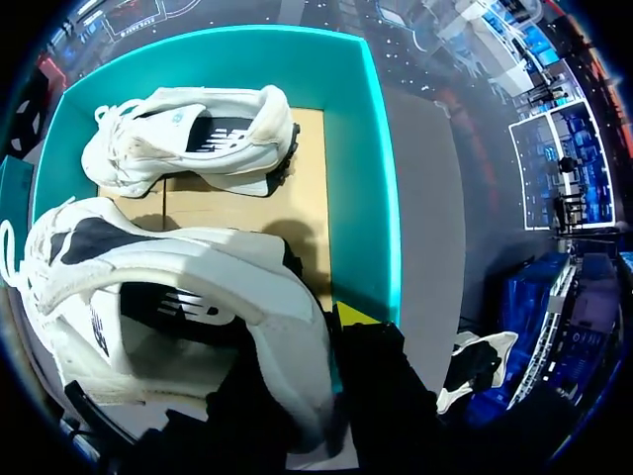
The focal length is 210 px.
How far back from the spot at x=160, y=214 is the spot at x=409, y=237 along the optical axis in cm?
Answer: 9.5 cm.
How far does the spot at x=206, y=122 sit from the spot at x=409, y=237 in cm?
Answer: 31.4 cm.
Guess how far the spot at x=206, y=122 is from the lens. (in cm)
Answer: 18.2 cm.
does the camera sit more than 7 cm from the spot at x=161, y=165
Answer: Yes.
Tell which is farther away: the spot at x=362, y=281 or the spot at x=385, y=214.
Answer: The spot at x=362, y=281.
